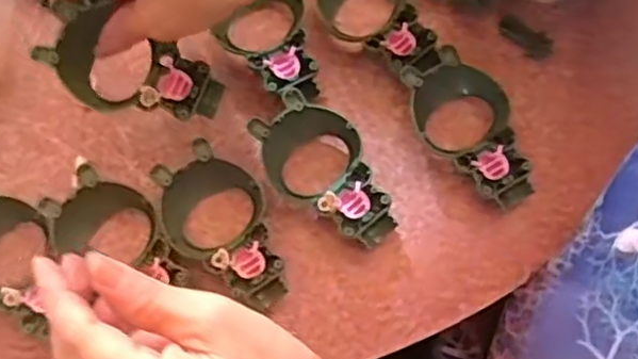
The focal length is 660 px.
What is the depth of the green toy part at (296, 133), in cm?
40.5
